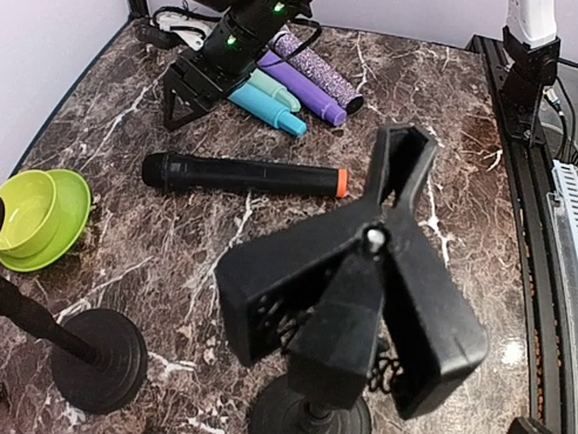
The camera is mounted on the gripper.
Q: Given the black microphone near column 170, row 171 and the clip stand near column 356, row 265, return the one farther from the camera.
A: black microphone
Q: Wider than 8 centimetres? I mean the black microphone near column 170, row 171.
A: no
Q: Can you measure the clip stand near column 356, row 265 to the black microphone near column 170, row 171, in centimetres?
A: 41
